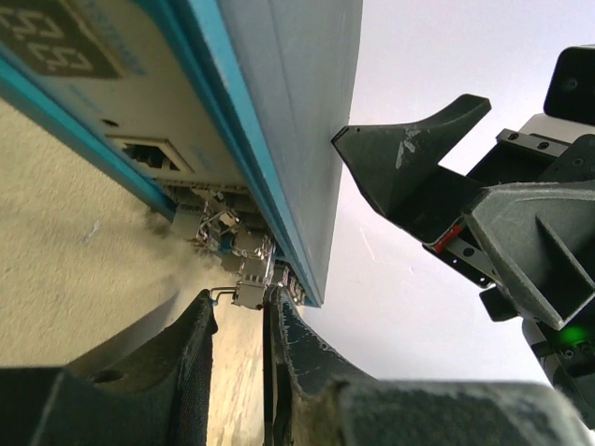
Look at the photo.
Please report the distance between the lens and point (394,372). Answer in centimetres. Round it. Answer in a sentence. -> The camera is separated from point (394,372) by 75 cm.
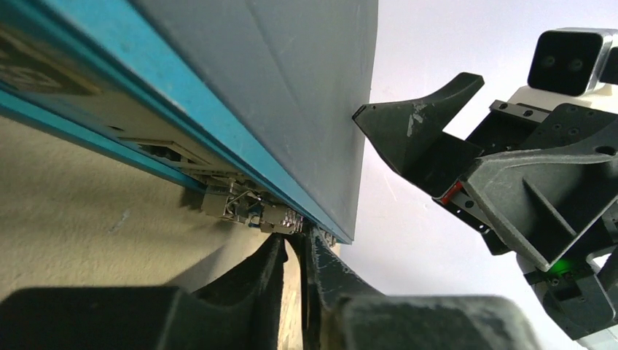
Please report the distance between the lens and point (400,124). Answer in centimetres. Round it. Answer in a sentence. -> The camera is separated from point (400,124) by 23 cm.
